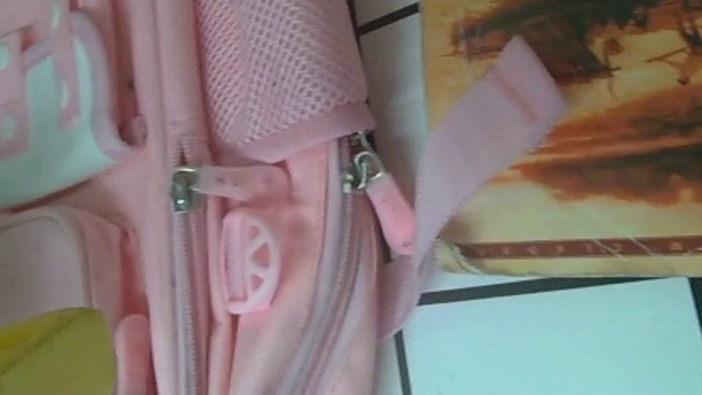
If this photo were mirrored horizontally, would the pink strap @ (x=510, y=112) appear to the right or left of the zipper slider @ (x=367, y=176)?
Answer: Left.
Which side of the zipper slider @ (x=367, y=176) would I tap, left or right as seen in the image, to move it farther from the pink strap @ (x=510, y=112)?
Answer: Right.
